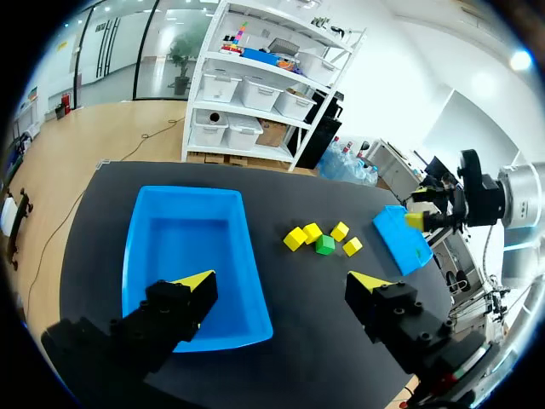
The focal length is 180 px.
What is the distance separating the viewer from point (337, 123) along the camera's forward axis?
166.9 cm

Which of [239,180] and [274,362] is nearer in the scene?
[274,362]

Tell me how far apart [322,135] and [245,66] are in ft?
3.464

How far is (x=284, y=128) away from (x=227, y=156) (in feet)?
2.021

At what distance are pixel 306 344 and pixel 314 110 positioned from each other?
178.3cm

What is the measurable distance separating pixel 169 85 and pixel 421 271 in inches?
133.35

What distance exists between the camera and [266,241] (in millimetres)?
335

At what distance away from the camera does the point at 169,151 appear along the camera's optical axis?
53.31 inches

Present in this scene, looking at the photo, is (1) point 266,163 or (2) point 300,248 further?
(1) point 266,163

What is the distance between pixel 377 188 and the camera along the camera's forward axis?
2.540ft

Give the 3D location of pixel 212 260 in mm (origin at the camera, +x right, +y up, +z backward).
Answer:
(-110, -83, -265)

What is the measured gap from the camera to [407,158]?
2.243 m

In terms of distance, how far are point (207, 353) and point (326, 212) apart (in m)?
0.418

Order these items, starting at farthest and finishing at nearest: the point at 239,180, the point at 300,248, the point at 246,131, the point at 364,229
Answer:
the point at 246,131 > the point at 364,229 > the point at 239,180 > the point at 300,248

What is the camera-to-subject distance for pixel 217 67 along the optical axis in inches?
46.81

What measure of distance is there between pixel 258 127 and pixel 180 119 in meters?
1.122

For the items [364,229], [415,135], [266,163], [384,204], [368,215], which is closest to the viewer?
[364,229]

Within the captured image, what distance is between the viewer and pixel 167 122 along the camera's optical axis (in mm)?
1612

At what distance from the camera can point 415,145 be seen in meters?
2.635

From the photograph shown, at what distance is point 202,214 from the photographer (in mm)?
293

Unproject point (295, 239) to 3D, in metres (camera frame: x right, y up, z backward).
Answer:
(0.026, -0.057, -0.331)

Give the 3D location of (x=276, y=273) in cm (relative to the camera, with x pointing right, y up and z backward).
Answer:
(-0.8, -11.4, -29.7)

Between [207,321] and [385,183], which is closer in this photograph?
[207,321]
